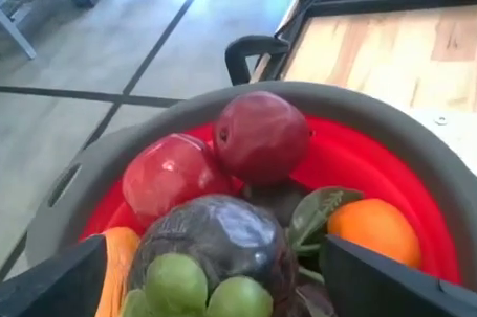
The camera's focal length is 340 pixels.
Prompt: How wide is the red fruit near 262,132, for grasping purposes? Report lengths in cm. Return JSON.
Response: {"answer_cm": 4.2}

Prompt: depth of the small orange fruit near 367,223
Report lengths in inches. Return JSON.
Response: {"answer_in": 5.1}

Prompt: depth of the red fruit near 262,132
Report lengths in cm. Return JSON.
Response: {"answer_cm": 14.6}

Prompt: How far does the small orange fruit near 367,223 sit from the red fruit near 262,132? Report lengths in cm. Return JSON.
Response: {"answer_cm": 5.5}

